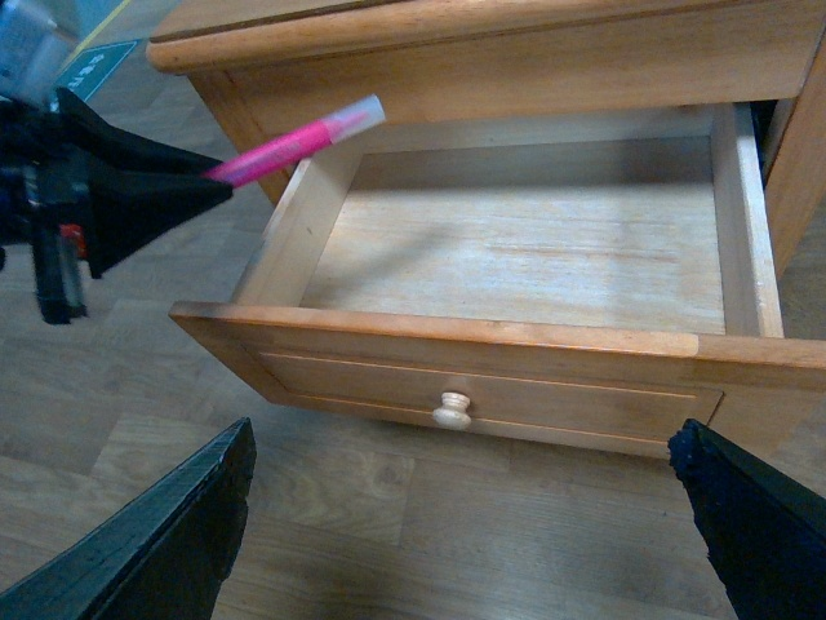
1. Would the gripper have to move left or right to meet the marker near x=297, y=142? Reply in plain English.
Should be left.
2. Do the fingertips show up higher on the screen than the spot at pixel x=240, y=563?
Yes.
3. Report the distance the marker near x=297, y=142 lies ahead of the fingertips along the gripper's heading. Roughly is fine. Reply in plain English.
Roughly 23 cm.
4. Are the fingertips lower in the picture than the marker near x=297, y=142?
Yes.
